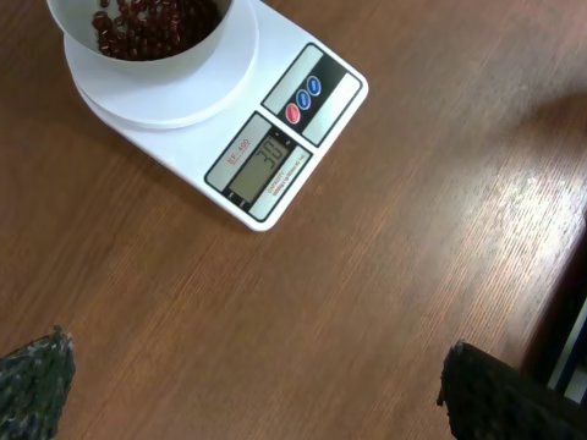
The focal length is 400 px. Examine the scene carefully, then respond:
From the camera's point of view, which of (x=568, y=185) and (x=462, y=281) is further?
(x=568, y=185)

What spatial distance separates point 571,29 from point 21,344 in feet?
1.734

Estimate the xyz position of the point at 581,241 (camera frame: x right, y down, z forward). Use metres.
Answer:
(0.234, 0.018, 0.339)

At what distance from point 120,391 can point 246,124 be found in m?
0.217

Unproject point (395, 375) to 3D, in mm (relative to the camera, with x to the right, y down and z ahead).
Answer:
(76, 117, 301)

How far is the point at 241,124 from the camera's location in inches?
11.71

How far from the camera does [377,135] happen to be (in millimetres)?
333

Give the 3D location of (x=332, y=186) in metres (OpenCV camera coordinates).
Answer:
(0.030, -0.027, 0.321)

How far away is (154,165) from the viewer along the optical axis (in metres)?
0.308

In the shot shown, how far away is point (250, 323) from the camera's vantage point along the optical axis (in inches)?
11.62

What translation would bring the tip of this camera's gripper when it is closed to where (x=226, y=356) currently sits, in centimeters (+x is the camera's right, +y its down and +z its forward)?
(-4.2, 6.6, 19.4)

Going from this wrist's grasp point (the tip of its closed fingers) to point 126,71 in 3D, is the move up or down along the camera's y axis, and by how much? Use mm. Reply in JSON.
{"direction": "up", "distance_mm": 128}

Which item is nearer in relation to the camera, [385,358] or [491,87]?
[385,358]

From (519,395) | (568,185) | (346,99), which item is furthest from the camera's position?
(568,185)

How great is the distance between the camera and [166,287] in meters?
0.292

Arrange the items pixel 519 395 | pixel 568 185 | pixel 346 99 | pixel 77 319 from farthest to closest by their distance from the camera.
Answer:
pixel 568 185 → pixel 346 99 → pixel 77 319 → pixel 519 395

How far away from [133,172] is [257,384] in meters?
0.187

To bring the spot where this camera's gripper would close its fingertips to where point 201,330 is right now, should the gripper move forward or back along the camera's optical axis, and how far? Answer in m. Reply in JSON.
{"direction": "forward", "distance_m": 0.195}

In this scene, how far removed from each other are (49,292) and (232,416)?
0.163 metres

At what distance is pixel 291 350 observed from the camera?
0.295m

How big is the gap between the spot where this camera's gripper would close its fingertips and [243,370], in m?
0.211

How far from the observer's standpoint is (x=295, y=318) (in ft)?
0.984

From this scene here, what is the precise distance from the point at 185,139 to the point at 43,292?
0.511ft

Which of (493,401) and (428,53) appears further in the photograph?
(428,53)

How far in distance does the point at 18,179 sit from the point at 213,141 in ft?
0.515

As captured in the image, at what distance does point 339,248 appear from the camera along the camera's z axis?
0.313 metres

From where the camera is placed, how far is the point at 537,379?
307mm
